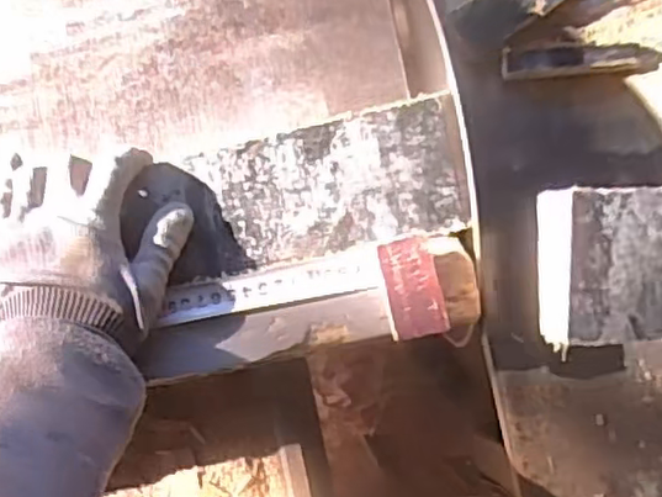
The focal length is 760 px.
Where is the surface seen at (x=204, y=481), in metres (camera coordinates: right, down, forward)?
(-0.097, 0.180, 0.566)

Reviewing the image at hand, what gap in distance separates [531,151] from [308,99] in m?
0.15

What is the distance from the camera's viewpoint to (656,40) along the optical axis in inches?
22.69

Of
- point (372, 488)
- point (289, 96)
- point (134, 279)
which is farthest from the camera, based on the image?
point (372, 488)

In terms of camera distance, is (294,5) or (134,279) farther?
(294,5)

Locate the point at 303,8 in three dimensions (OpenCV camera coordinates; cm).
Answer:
(-2.3, -16.6, 56.9)

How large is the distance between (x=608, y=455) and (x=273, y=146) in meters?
0.30

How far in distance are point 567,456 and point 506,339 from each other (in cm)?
8.6

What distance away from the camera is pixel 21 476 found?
0.34 metres

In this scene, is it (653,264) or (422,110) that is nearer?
(653,264)

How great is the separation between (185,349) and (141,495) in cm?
17.3

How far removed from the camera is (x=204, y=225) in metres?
0.50

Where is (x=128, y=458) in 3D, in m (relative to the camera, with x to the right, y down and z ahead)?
(-0.161, 0.167, 0.580)

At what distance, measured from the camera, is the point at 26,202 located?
466 mm

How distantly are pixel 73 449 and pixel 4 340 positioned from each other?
0.08 m

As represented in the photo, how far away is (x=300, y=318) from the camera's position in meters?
0.48

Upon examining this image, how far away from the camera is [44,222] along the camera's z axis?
1.469ft

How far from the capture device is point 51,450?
0.36 m

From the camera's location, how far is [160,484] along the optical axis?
0.57 m

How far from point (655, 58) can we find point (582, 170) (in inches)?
3.28

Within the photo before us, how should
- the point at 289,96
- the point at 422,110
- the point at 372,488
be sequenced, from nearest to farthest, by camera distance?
the point at 422,110
the point at 289,96
the point at 372,488

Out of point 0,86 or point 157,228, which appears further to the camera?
point 0,86

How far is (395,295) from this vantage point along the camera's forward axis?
1.545 feet
